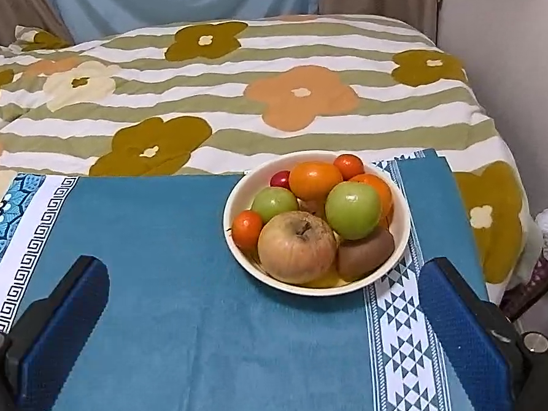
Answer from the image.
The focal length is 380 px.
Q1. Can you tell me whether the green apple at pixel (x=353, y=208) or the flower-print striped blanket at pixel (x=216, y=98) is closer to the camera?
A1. green apple

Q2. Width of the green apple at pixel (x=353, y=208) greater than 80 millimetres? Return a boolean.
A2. false

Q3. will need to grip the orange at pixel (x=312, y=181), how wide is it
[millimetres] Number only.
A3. 40

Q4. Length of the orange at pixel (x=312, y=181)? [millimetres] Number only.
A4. 56

